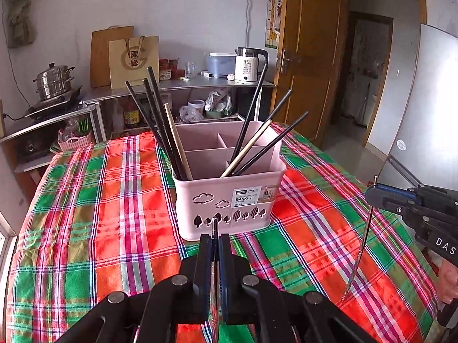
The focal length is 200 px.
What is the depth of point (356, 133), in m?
2.72
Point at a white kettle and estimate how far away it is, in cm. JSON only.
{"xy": [247, 60], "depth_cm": 105.4}
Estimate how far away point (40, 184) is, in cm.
36.1
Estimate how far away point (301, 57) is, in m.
1.15
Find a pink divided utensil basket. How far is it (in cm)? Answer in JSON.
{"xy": [241, 201], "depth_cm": 27.1}
